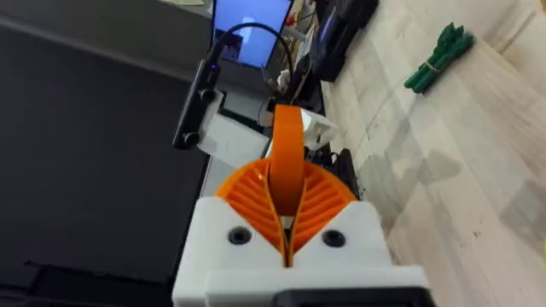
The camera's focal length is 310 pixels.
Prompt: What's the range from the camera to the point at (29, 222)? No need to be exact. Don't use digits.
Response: one hundred ninety-three centimetres

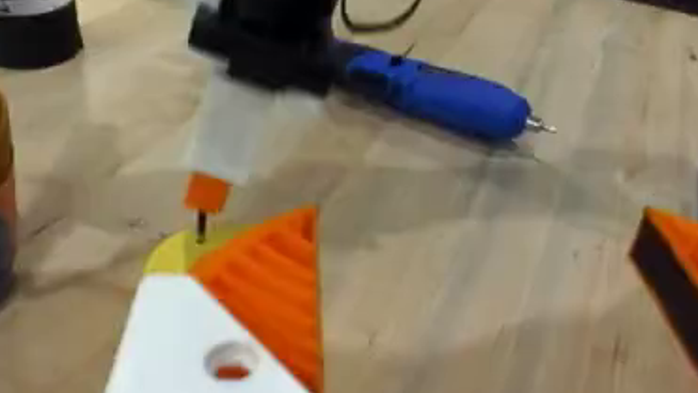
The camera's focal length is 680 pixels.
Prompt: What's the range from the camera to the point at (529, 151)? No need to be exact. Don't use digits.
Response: fifty-seven centimetres

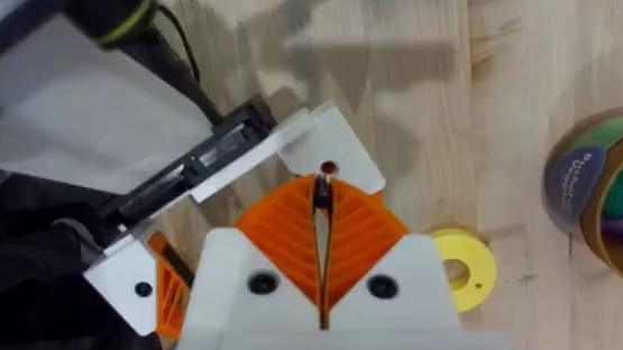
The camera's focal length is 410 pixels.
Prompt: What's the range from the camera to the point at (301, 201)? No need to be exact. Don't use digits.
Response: eighteen centimetres

